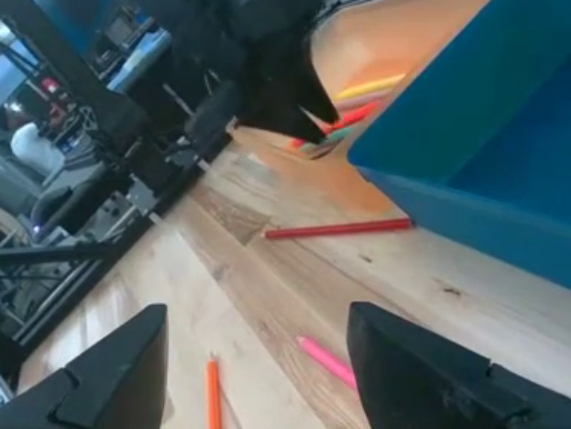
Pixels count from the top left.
Which one is more in the foreground, the surface at x=129, y=43 or the surface at x=252, y=408?
surface at x=252, y=408
How far away from the viewer does the surface at x=137, y=109 sit in millimeters? Number only.
689
Which of the surface at x=338, y=283 and the surface at x=349, y=385 is the camera farther from?
surface at x=338, y=283
What's the distance from my viewpoint to the surface at x=404, y=389 in millimeters? Number only.
83
The surface at x=384, y=392: less than 200 millimetres from camera? Write 1 for yes and 0 for no.
1
